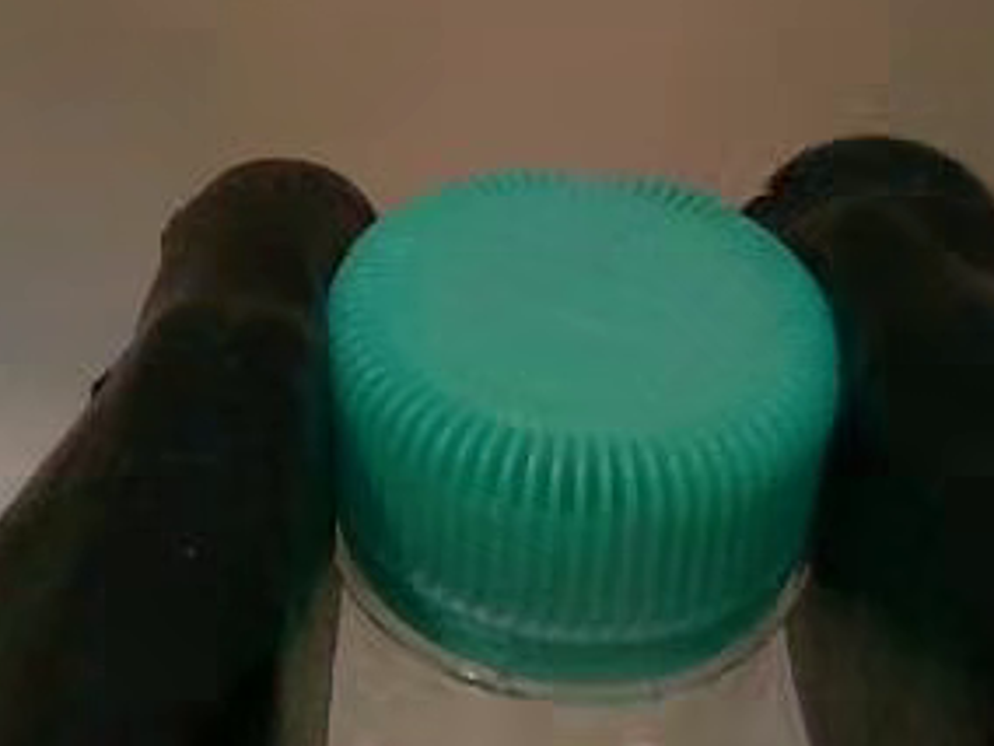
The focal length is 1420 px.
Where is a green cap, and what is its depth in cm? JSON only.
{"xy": [586, 369], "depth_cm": 7.5}
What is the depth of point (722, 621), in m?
0.076
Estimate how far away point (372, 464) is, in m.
0.075
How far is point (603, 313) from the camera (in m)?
0.079
